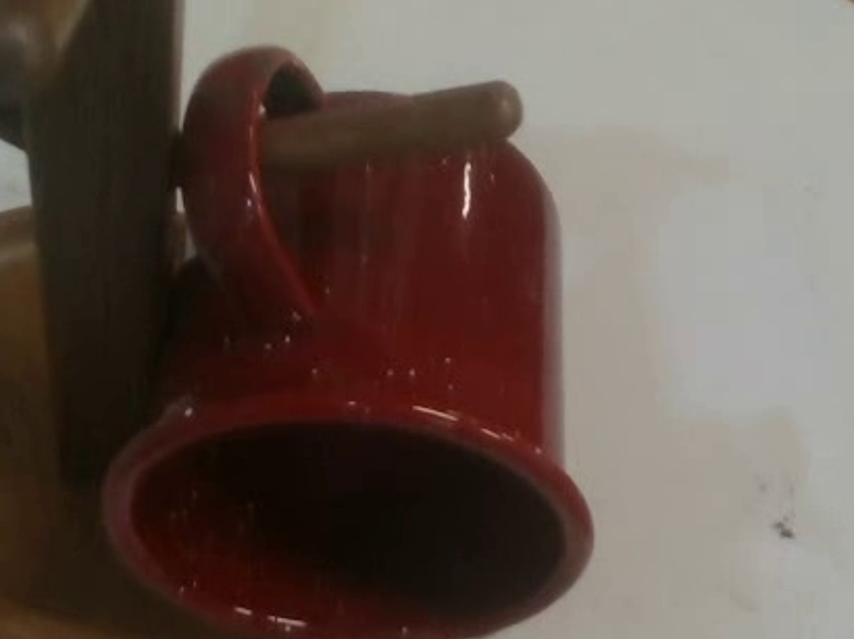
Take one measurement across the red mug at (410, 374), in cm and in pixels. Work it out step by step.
True size ≈ 7.7 cm
Endpoints: (175, 322), (559, 407)
Size in pixels = √((559 − 175)² + (407 − 322)²) = 393 px
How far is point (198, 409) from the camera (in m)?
0.22
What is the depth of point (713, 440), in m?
0.38
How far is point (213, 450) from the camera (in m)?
0.29
